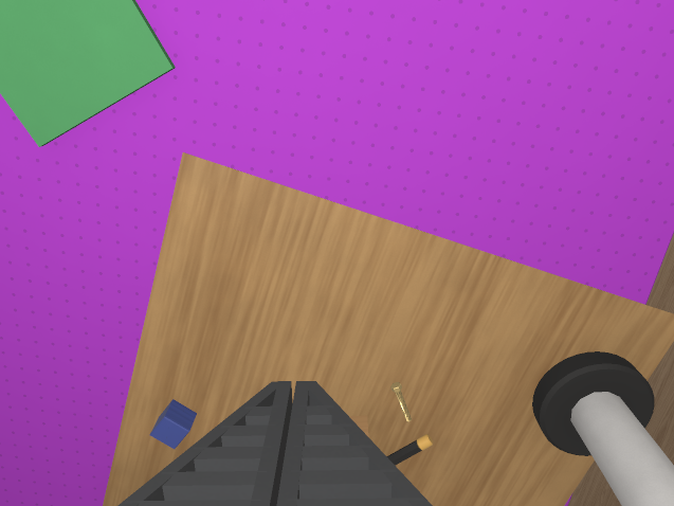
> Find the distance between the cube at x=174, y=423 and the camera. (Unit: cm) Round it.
41
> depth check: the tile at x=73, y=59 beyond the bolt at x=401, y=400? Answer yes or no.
no
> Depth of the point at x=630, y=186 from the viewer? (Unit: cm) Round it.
36
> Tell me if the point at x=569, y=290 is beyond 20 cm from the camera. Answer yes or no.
yes
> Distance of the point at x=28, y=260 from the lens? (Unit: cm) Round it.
39
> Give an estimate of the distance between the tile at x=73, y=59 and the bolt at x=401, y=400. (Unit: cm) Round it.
34
